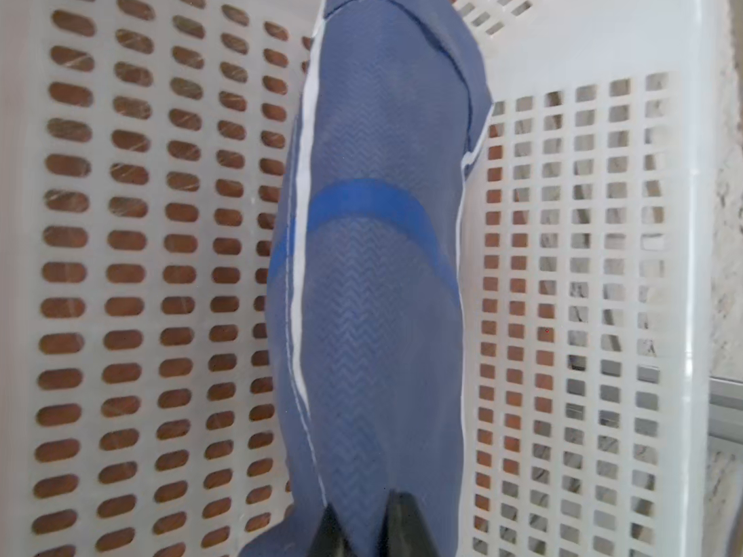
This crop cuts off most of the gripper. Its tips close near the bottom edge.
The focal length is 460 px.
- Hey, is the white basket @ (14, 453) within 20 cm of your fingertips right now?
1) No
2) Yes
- 2
